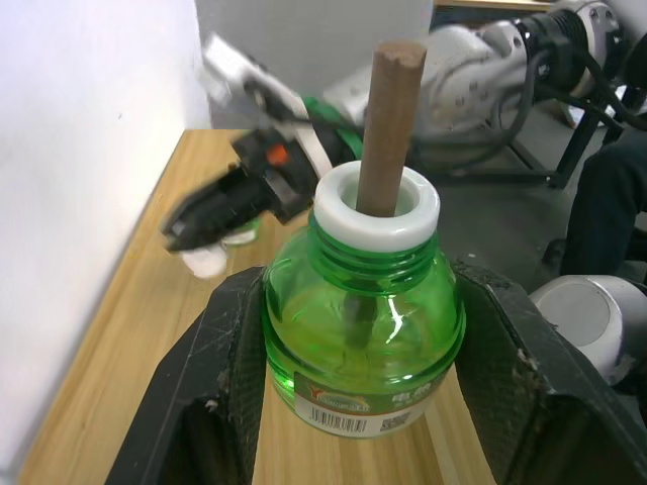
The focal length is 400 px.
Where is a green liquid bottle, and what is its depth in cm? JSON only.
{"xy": [365, 313], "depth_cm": 7.2}
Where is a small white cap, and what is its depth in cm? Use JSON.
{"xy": [405, 231], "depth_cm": 6.4}
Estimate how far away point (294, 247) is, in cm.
8.0
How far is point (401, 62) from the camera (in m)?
0.057
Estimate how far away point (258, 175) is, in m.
0.218
